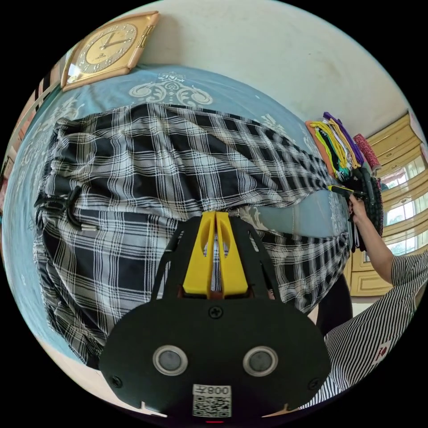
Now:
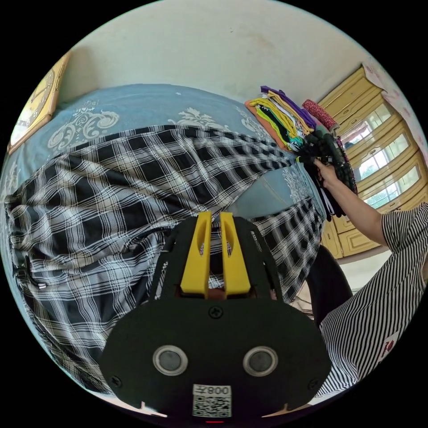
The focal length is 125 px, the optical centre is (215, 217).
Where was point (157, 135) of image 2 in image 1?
[246, 125]
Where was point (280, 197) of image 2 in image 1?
[325, 216]
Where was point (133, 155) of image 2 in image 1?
[228, 133]
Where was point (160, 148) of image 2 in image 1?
[249, 137]
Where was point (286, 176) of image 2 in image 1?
[330, 200]
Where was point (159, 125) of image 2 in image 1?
[248, 118]
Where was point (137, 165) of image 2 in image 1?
[232, 142]
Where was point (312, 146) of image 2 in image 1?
[355, 180]
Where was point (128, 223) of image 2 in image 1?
[223, 187]
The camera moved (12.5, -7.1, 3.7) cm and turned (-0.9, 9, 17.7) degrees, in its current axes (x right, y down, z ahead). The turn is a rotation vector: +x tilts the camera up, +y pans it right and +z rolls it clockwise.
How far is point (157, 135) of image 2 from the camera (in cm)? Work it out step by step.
Match in image 1: (246, 125)
Lens distortion: too large to triangulate
Estimated depth ≈ 30.0 cm
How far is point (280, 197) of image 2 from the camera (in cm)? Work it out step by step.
Match in image 1: (325, 216)
Lens distortion: too large to triangulate
Estimated depth ≈ 45.9 cm
